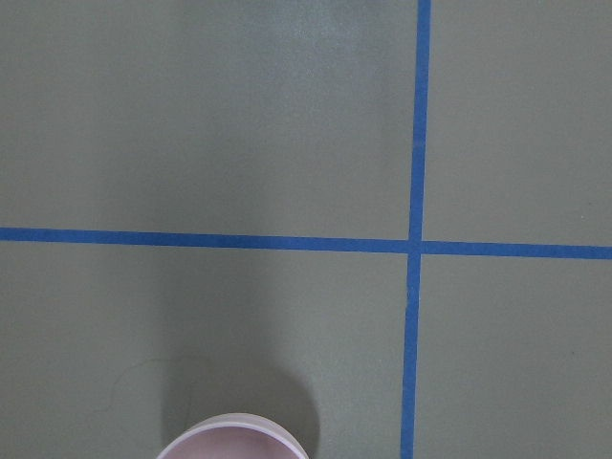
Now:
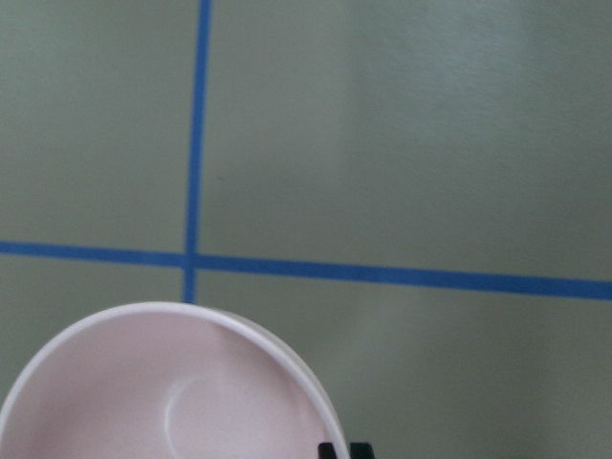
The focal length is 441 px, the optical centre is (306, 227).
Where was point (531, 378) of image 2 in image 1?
[145, 297]
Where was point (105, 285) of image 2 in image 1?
out of view
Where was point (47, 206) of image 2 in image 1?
out of view
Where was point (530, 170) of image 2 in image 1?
[145, 145]
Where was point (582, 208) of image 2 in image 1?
[180, 174]
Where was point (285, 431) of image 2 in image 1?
out of view
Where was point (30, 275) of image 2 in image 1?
out of view
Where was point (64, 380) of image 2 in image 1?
out of view
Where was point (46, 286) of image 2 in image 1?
out of view
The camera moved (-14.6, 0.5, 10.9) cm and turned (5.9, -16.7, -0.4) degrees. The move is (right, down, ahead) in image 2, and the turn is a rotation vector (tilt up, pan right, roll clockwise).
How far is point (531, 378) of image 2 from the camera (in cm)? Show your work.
Match in image 1: (145, 297)
Lens distortion: small
With the camera's turn undone = (145, 297) rotated by (-5.9, 16.7, 0.4) degrees = (278, 338)
Disparity in x = 278 - 531 = -253 px
Pixels from centre = 278 - 306 = -28 px
Depth = (focal length * move right - pixels from centre * move ahead) / disparity = (441 * (-14.6) - (-28) * 10.9) / (-253) = (-6438.6 - (-305.2)) / (-253) = -6133.4 / (-253) = 24.2 cm
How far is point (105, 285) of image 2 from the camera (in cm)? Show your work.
Match in image 1: out of view, so can't triangulate
Depth ≈ 31.8 cm
